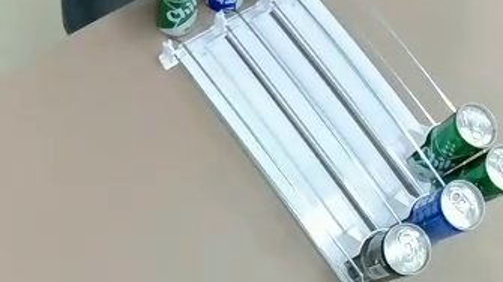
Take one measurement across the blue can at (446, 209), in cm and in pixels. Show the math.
Real size ≈ 4.5 cm
Opposite edges: (437, 192), (458, 232)
Size in pixels = √((458 − 437)² + (232 − 192)²) = 45 px
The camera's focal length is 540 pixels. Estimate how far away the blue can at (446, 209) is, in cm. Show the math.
Depth = focal length × real size ÷ size in pixels = 540 × 4.5 ÷ 45 = 54.0 cm
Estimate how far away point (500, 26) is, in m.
0.762
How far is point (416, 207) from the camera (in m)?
0.576
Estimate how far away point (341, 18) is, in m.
0.708
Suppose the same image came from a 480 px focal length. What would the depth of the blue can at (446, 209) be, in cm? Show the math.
Depth = focal length × real size ÷ size in pixels = 480 × 4.5 ÷ 45 = 48.0 cm
